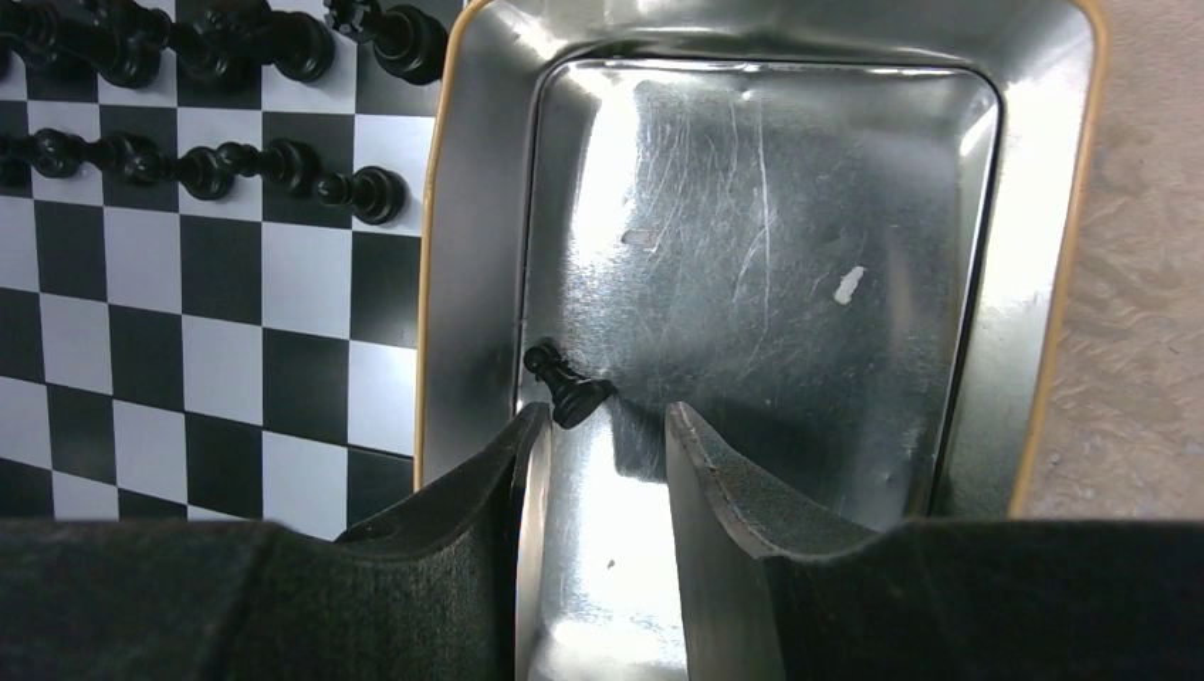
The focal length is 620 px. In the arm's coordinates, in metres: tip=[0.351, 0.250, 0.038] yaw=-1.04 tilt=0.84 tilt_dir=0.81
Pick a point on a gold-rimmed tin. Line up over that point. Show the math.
Gold-rimmed tin: at (470, 213)
Where the gripper would land: (632, 397)
Offset right in the image ≈ -0.032 m
Offset up in the image ≈ 0.049 m
Image right, in the arm's axes = (cos(yaw), sin(yaw)) = (cos(-1.04), sin(-1.04)) = (0.506, -0.862)
Image up, in the arm's axes = (-sin(yaw), cos(yaw)) = (0.862, 0.506)
Move = offset right * image right + offset up * image up = -0.032 * (0.506, -0.862) + 0.049 * (0.862, 0.506) = (0.026, 0.052) m
Goal = tip + move = (0.351, 0.250) + (0.026, 0.052) = (0.377, 0.302) m
Length of the move = sqrt(0.026^2 + 0.052^2) = 0.058 m
Lined up before moving (within 0.02 m)? 0.058 >= 0.02, so no
